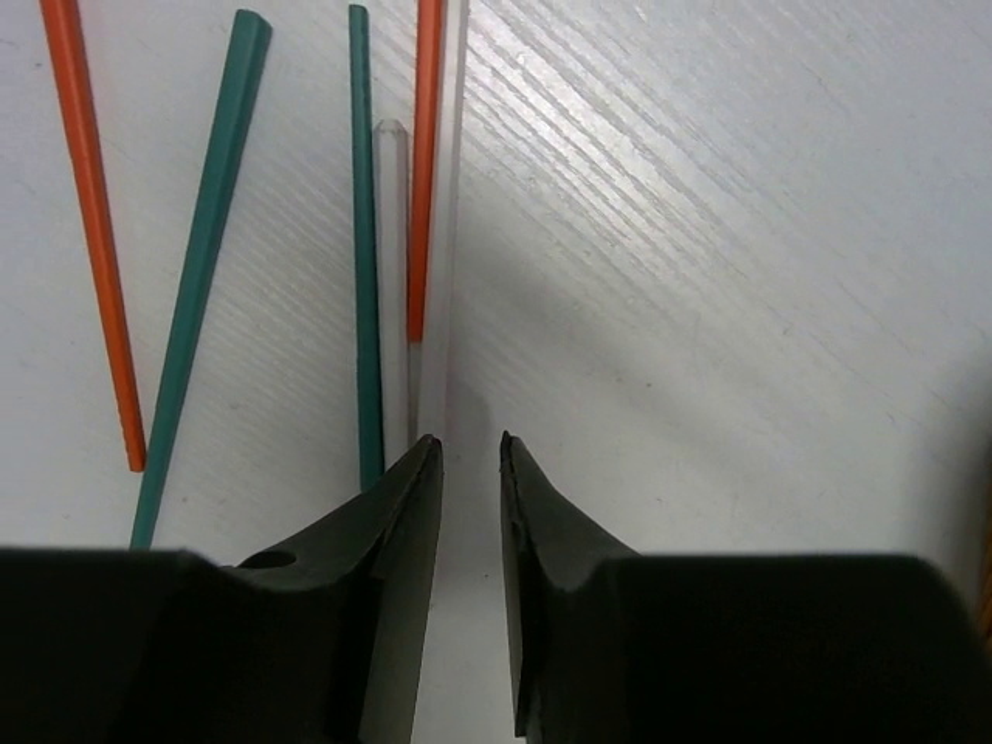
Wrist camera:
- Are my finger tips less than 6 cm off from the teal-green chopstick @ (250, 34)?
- No.
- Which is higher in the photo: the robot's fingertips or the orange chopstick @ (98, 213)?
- The orange chopstick @ (98, 213) is higher in the photo.
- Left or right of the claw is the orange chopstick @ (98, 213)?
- Looks like left.
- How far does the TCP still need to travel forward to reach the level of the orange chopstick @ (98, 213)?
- About 1.9 in, forward only.
